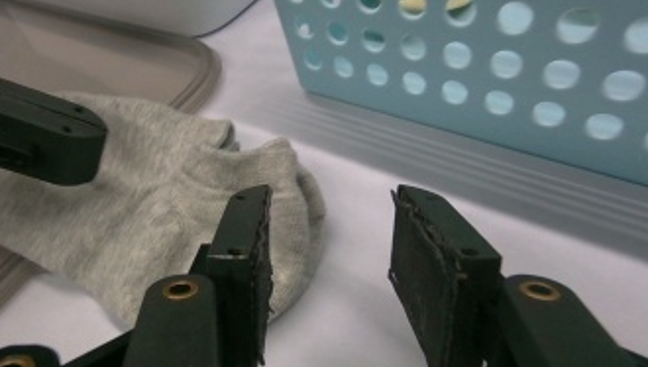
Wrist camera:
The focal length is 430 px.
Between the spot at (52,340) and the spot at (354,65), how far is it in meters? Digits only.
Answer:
0.148
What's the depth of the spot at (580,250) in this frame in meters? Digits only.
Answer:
0.132
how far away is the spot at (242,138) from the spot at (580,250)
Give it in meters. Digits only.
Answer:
0.132
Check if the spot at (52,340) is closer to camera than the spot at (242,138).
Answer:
Yes
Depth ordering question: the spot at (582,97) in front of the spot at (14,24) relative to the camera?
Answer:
Yes
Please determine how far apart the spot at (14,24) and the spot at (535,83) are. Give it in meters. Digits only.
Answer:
0.356
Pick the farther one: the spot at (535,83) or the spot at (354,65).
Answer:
spot at (354,65)
